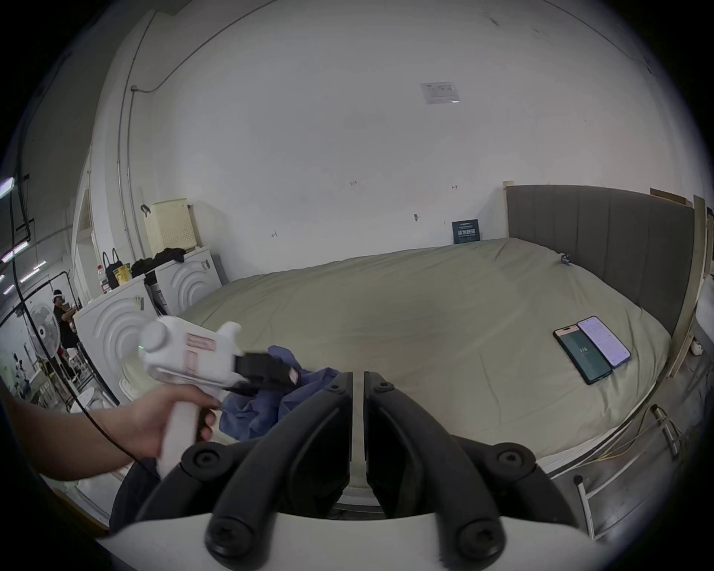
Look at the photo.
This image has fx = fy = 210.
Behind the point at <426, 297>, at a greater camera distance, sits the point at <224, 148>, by 586 mm.
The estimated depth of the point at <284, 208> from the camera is 1331 mm.
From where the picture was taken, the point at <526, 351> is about 319 mm away.
